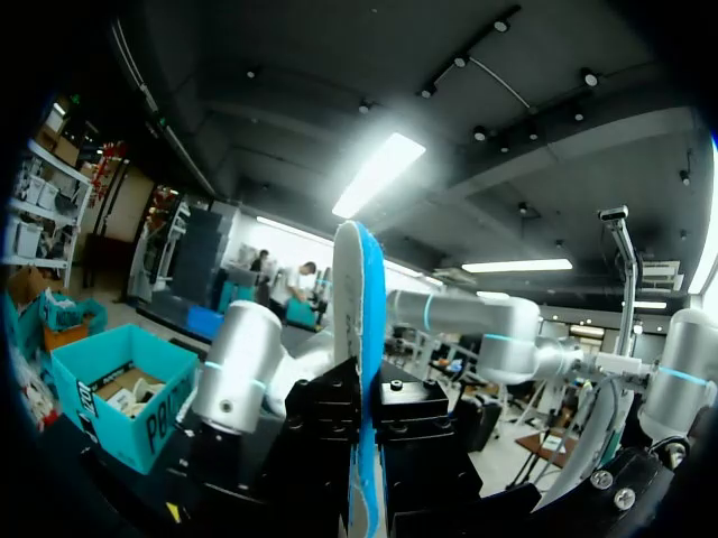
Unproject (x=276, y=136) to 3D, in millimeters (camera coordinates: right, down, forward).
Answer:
(-1160, -1825, 2571)

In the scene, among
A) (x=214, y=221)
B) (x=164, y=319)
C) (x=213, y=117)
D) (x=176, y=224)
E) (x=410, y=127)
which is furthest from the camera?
(x=176, y=224)

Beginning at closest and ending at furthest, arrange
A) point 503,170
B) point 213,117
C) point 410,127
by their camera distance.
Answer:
1. point 503,170
2. point 410,127
3. point 213,117

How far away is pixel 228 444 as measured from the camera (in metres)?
0.22

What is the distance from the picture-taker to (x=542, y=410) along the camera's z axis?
223.6 cm

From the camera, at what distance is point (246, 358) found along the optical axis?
0.28m

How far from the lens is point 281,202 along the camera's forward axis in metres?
4.33

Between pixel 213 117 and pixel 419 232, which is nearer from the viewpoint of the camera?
pixel 213 117

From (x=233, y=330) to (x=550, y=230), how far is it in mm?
3796

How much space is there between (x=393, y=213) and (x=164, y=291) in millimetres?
3067

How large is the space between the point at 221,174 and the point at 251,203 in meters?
0.89

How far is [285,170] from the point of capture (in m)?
3.39

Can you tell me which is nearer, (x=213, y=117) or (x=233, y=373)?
(x=233, y=373)

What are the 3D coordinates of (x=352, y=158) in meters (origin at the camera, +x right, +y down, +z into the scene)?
(-0.152, -1.446, 2.692)

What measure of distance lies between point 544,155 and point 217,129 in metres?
4.01

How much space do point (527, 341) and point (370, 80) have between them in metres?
2.19

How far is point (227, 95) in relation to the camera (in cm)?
180.3

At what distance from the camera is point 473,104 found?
1.47 metres

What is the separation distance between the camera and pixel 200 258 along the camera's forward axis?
5.132 ft

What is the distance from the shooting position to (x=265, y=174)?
3619 millimetres

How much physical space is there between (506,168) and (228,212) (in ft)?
16.15

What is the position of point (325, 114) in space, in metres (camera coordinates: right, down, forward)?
(-0.422, -1.730, 2.113)
